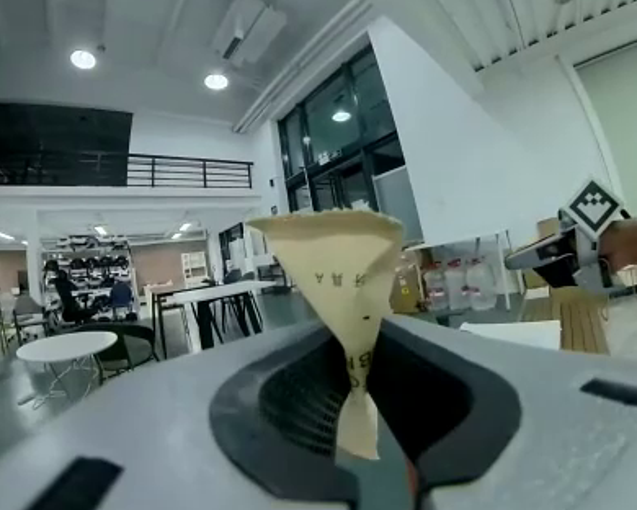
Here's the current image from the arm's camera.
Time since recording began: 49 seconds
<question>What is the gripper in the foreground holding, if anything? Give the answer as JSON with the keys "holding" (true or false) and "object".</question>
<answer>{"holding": true, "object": "pale tan wrapper"}</answer>
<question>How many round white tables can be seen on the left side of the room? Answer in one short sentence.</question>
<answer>There is one round white table on the left.</answer>
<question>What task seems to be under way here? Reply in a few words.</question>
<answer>Picking up litter</answer>
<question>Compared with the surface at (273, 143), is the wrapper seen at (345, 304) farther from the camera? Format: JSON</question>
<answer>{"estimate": false}</answer>
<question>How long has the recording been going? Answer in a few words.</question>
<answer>49 seconds</answer>
